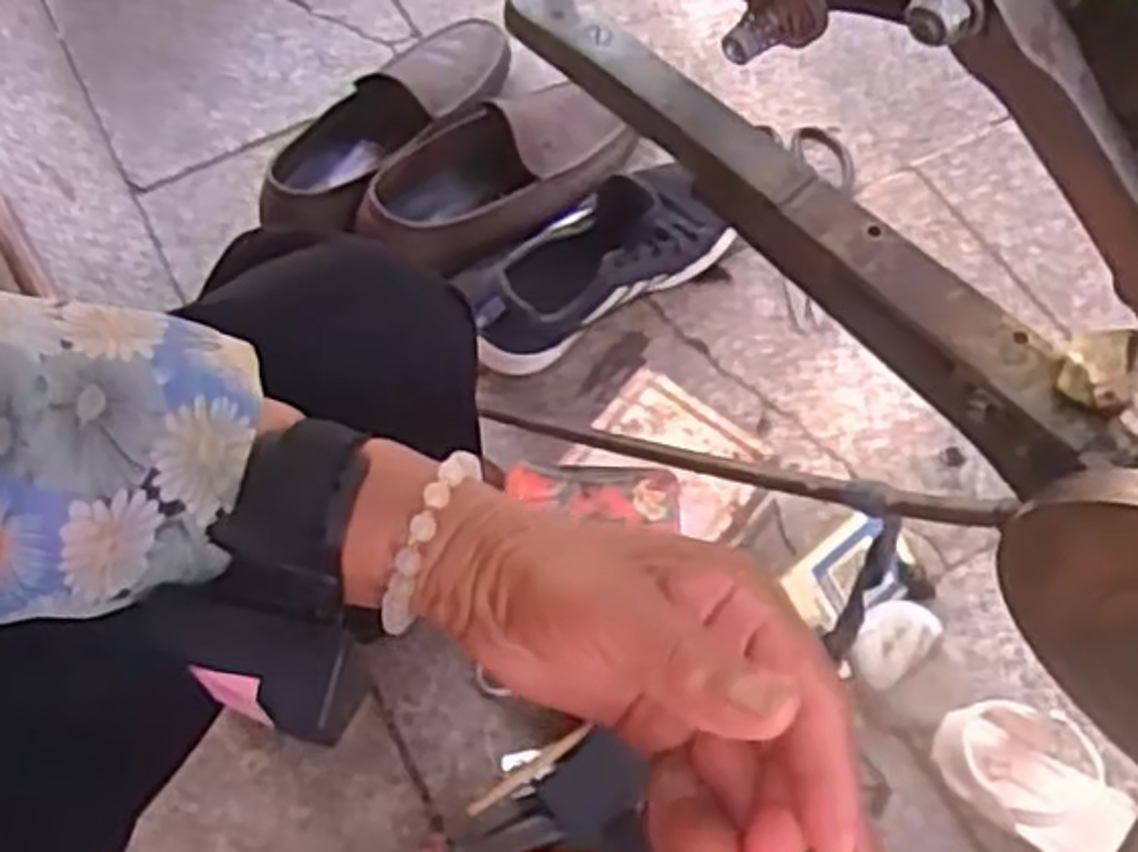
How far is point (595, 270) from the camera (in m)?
0.88
